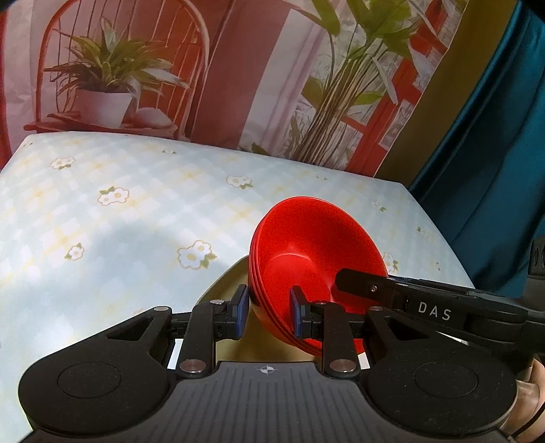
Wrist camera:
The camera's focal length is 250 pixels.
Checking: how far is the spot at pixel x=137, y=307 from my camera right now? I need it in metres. 0.212 m
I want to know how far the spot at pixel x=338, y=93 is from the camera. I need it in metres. 0.470 m
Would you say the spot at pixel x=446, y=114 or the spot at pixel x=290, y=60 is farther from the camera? The spot at pixel x=446, y=114
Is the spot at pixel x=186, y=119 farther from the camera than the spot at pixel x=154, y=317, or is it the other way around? The spot at pixel x=186, y=119
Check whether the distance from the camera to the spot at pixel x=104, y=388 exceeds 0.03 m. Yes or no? Yes
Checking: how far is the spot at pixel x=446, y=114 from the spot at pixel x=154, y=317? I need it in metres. 0.835 m
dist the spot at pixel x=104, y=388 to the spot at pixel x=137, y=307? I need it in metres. 0.189 m
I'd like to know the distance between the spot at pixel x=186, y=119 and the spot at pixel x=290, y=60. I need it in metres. 0.243 m
